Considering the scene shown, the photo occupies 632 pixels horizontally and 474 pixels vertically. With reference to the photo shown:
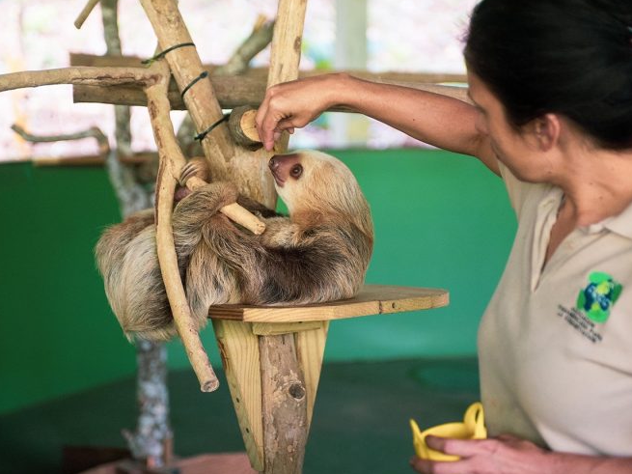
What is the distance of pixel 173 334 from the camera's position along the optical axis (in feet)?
5.63

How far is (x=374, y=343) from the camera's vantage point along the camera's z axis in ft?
16.5

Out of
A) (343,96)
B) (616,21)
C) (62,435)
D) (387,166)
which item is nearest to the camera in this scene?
(616,21)

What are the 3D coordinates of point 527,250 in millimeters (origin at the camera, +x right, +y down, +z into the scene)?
(286, 18, 1196)

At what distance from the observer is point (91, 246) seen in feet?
14.4

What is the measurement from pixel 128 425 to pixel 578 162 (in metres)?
3.23

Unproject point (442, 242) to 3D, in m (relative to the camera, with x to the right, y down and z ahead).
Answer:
(0.72, 0.03, 5.02)

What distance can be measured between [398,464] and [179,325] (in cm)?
222

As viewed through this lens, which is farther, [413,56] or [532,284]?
[413,56]

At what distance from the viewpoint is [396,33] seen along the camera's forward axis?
5734 millimetres

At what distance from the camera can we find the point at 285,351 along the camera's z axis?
164 cm

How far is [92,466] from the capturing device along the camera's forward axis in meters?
3.15

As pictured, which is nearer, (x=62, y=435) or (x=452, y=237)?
(x=62, y=435)

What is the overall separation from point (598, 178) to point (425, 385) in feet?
11.5

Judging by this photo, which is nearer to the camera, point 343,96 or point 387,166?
point 343,96

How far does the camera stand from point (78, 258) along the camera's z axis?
4.31m

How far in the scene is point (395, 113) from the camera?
1554mm

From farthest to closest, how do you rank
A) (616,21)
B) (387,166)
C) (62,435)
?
(387,166), (62,435), (616,21)

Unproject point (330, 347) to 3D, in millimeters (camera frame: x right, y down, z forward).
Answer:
(81, 616, 4959)

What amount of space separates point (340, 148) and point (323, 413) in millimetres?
1632

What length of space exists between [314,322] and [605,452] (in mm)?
687

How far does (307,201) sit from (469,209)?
134 inches

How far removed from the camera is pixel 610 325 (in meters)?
1.03
